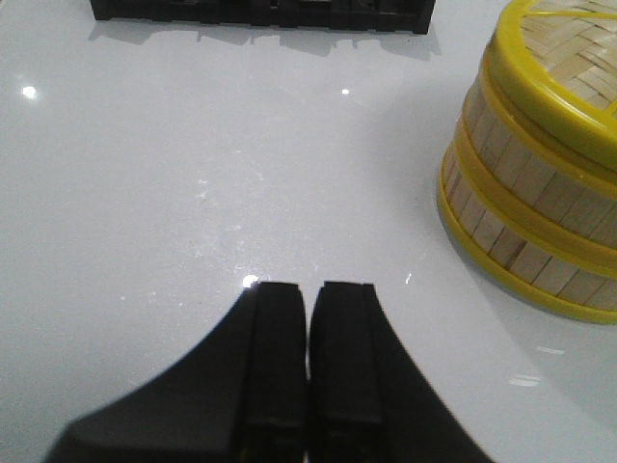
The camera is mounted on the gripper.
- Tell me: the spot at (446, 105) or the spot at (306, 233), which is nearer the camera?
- the spot at (306, 233)
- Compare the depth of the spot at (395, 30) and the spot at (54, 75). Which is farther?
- the spot at (395, 30)
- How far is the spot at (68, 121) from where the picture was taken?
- 453 mm
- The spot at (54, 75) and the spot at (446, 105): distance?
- 412 mm
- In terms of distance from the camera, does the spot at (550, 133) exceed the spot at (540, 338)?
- no
